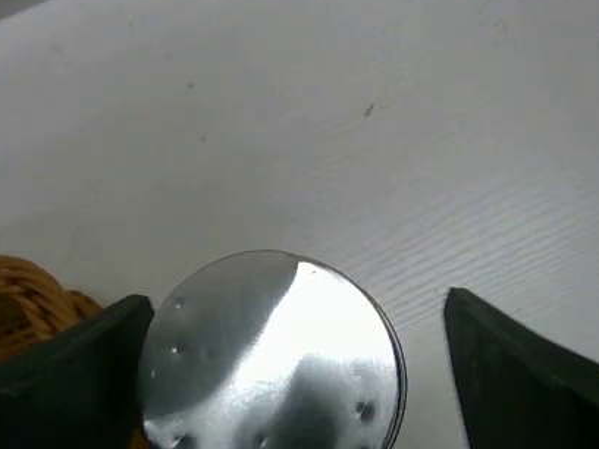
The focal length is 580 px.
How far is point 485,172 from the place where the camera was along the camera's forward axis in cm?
27.9

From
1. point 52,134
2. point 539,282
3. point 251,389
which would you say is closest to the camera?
point 251,389

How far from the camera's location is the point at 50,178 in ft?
1.014

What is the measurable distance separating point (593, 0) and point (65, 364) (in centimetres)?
31.0

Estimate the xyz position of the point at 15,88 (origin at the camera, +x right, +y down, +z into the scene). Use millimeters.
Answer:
(-159, -76, 326)

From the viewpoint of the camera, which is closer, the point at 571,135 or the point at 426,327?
the point at 426,327

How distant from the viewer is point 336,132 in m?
0.294

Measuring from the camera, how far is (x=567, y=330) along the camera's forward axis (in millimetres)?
256

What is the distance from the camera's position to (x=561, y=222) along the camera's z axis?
0.882 ft

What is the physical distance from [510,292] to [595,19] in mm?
150

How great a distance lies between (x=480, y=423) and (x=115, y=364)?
6.0cm

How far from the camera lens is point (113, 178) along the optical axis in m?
0.304

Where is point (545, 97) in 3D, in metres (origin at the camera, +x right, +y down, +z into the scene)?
(0.123, -0.064, 0.285)

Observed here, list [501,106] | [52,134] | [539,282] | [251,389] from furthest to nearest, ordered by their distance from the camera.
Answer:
1. [52,134]
2. [501,106]
3. [539,282]
4. [251,389]

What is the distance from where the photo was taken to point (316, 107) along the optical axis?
29.9 centimetres

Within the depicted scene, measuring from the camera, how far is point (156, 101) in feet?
1.024

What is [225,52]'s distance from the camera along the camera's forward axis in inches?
12.38

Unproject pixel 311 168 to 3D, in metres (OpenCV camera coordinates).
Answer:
(0.006, -0.028, 0.291)

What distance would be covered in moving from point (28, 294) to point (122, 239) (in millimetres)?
70

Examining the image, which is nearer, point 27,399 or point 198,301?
point 27,399

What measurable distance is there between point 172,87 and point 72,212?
84 mm

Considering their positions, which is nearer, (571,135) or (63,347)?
(63,347)

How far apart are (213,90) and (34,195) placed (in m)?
0.110
